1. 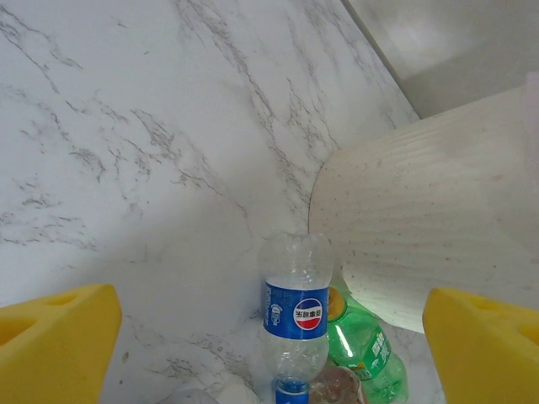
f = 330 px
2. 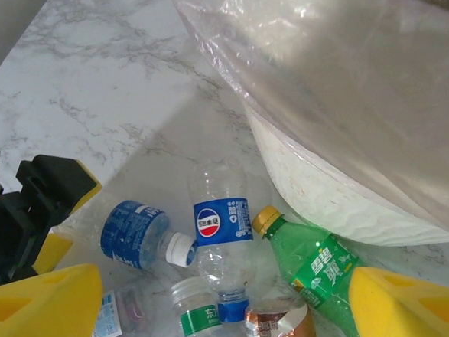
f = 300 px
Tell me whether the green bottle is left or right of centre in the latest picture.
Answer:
right
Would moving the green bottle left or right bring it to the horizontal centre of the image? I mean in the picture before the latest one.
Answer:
left
